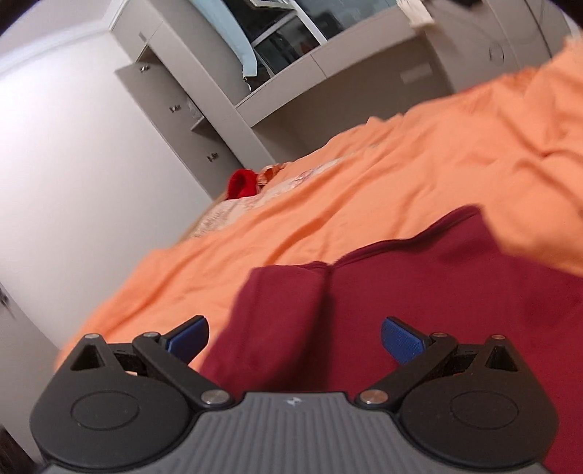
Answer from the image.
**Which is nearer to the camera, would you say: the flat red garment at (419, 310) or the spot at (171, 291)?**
It's the flat red garment at (419, 310).

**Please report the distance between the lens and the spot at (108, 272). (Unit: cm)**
About 148.9 cm.

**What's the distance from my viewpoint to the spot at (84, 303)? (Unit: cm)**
The spot at (84, 303) sits about 132.4 cm away.

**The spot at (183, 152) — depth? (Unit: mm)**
2034 mm, roughly.

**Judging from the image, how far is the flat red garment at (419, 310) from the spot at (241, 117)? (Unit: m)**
Roughly 2.024 m in a straight line.

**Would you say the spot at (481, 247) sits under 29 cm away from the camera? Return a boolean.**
true

